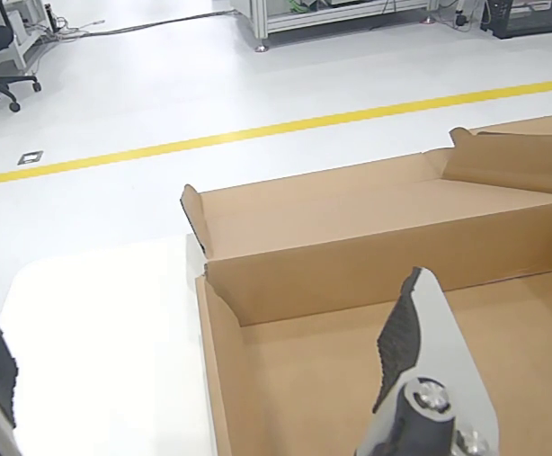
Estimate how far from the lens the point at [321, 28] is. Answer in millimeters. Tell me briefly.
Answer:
Looking through the camera, the point at [321, 28] is about 3131 mm away.
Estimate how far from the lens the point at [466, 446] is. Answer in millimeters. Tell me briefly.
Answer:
Looking through the camera, the point at [466, 446] is about 87 mm away.
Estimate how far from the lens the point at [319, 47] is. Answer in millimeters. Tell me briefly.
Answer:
Looking through the camera, the point at [319, 47] is about 2875 mm away.
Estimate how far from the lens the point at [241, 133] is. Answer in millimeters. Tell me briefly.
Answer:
Looking through the camera, the point at [241, 133] is about 2109 mm away.
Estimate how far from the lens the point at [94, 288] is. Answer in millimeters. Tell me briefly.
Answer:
Looking through the camera, the point at [94, 288] is about 426 mm away.
